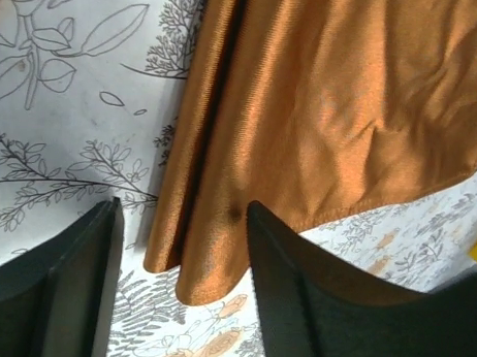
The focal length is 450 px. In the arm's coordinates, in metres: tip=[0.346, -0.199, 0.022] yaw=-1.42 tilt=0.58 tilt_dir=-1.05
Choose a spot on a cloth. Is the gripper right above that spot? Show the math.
Cloth: pixel (395, 2)
Going straight down, the gripper lands at: (173, 196)
Gap right in the picture ~ 0.095 m
Gap up in the picture ~ 0.049 m
Picture right, in the arm's axes = (cos(yaw), sin(yaw)) = (cos(-1.42), sin(-1.42)) = (0.150, -0.989)
Picture up, in the arm's axes = (-sin(yaw), cos(yaw)) = (0.989, 0.150)
Move = gap right * picture right + gap up * picture up = 0.095 * (0.150, -0.989) + 0.049 * (0.989, 0.150) = (0.063, -0.087) m
New position = tip + move = (0.346, -0.199) + (0.063, -0.087) = (0.409, -0.286) m
Length of the move = sqrt(0.063**2 + (-0.087)**2) = 0.107 m
Lined up (within 0.02 m)? 0.107 >= 0.02, so no
